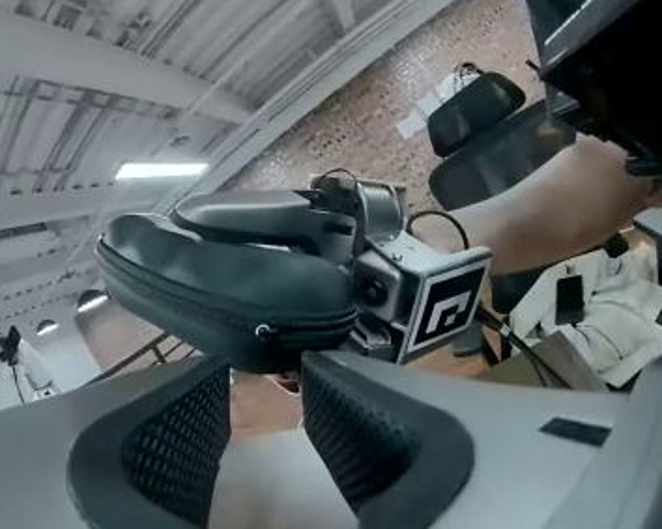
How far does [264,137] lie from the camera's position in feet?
11.642

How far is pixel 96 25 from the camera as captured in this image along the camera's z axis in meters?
0.972

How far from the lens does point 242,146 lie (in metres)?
3.654

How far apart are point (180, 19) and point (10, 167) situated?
203.4 centimetres

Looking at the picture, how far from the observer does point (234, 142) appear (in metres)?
3.381

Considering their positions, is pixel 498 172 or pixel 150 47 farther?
pixel 150 47

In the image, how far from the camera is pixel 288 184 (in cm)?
374.4

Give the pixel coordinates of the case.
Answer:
(225,268)

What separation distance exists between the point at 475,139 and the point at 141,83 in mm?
2062

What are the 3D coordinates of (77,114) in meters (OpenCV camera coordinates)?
(-2.070, -1.183, 1.514)

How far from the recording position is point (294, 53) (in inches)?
110.08

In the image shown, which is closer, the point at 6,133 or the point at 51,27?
the point at 51,27

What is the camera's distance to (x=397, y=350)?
6.50 inches

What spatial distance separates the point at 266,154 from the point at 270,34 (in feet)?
6.330

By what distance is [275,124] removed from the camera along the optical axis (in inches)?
136.03

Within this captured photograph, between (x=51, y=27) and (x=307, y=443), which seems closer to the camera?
(x=307, y=443)

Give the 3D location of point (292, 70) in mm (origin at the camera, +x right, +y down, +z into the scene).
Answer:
(-408, -2550, 3146)

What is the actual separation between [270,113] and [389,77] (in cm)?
159.9
